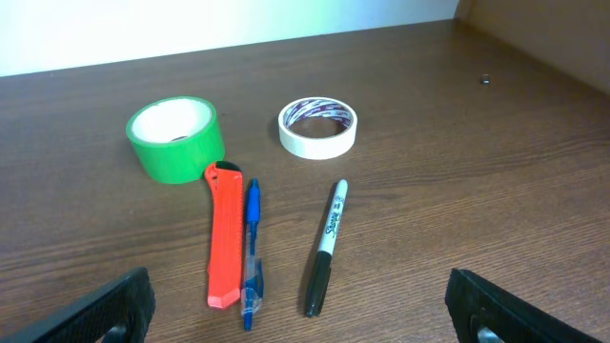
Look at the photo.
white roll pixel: (317,128)
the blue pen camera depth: 10.2 inches
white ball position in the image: white ball not visible
